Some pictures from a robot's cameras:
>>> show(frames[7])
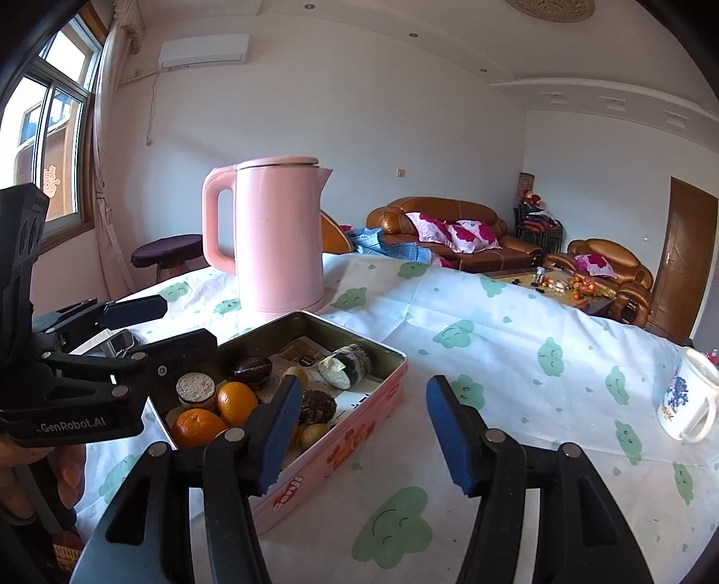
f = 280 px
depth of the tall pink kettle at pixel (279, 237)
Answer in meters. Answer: 0.35 m
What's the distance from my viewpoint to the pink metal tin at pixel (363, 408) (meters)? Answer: 0.19 m
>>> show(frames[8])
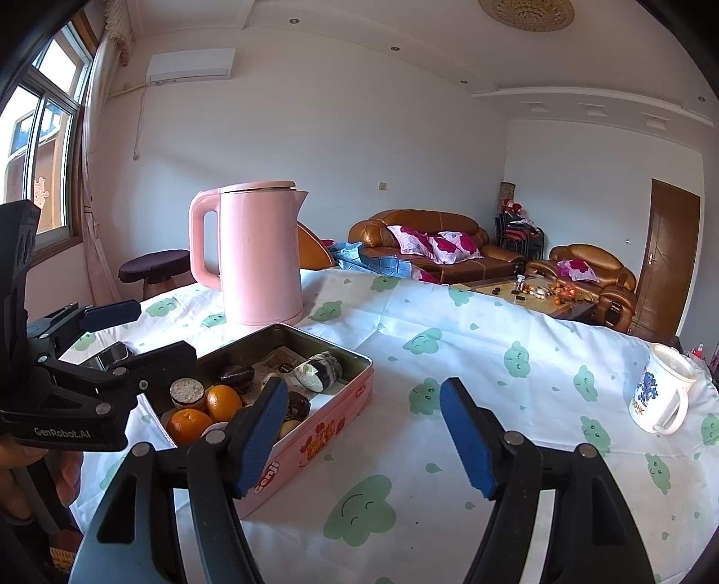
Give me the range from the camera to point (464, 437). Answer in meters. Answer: 0.09 m
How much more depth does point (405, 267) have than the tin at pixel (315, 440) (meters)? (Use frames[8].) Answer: 1.44 m
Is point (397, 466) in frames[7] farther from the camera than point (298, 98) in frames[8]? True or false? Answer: False
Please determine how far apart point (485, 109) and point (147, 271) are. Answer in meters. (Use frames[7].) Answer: 4.43 m
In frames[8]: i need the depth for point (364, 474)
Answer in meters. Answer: 0.20 m
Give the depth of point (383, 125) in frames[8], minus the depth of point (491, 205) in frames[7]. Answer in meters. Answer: -0.94 m
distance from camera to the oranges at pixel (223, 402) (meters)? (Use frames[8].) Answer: 0.22 m
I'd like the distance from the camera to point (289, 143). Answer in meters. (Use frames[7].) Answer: 2.09 m
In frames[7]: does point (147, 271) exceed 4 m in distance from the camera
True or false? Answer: False
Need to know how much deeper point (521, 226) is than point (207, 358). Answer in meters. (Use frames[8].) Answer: 3.14 m
